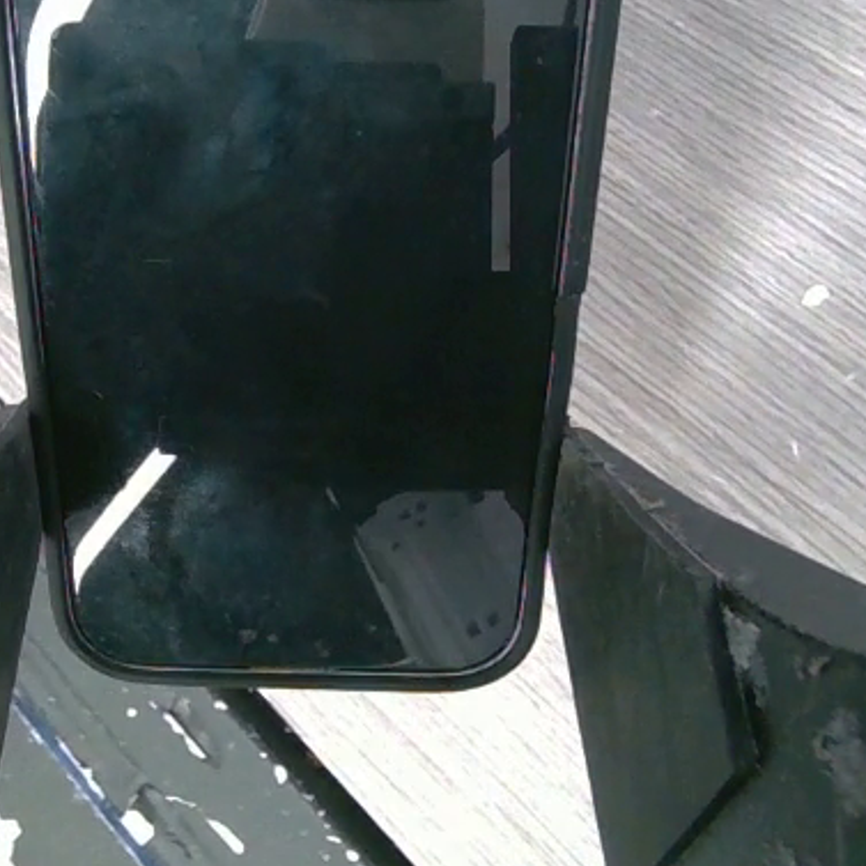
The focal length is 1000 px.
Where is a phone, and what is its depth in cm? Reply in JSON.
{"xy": [302, 26], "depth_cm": 11.7}
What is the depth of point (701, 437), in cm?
25.3
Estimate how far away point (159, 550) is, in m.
0.145
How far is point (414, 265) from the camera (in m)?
0.127
